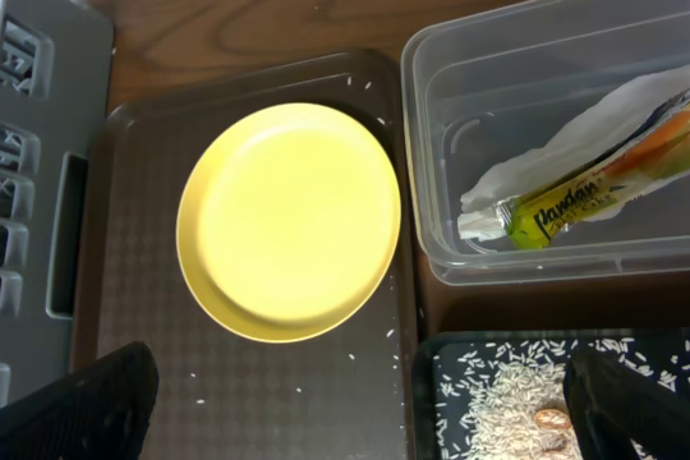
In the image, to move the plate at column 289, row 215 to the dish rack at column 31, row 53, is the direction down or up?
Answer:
up
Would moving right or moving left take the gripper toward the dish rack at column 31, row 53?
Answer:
left
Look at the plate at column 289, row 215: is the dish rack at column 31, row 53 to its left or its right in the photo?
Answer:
left
